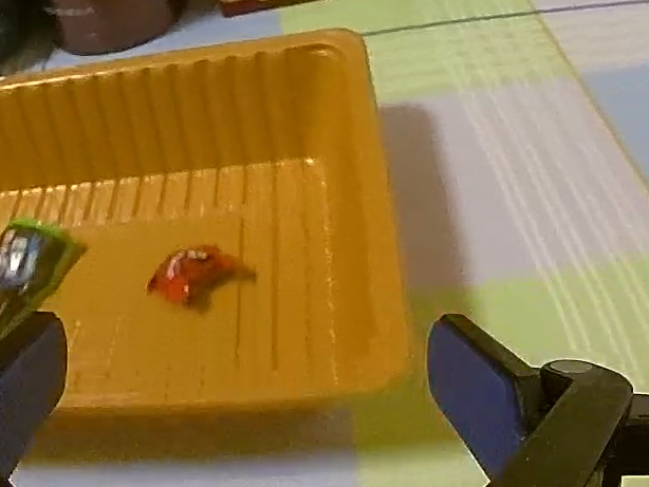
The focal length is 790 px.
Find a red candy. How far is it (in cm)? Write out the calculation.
Location: (187, 273)
Edges: (158, 295), (224, 252)
Size in pixels = √((224 - 158)² + (295 - 252)²) = 79 px
Real size ≈ 3.7 cm
Distance from the camera = focal length · real size / size in pixels = 790 · 3.7 / 79 = 37.0 cm
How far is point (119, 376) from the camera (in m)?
0.339
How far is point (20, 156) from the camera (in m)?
0.440
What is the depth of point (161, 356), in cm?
34.6
